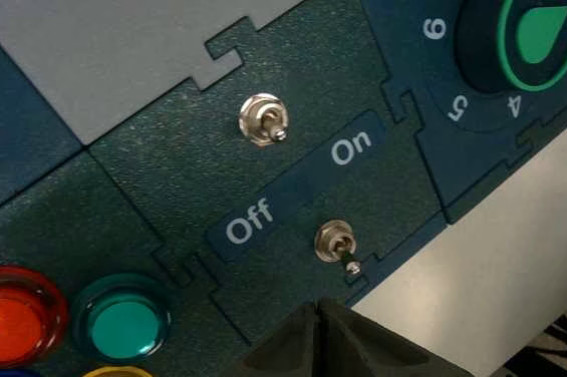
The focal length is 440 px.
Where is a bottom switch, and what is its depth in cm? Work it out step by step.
Position in the image: (335, 245)
Edges: (314, 251), (357, 244)
Apparent size = √((357 - 314)² + (251 - 244)²) = 44 px
Physical size ≈ 1.6 cm
Depth = focal length · physical size / apparent size = 440 · 1.6 / 44 = 16.0 cm
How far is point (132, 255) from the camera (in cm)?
13.9
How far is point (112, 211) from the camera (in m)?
0.132
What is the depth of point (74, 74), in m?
0.117
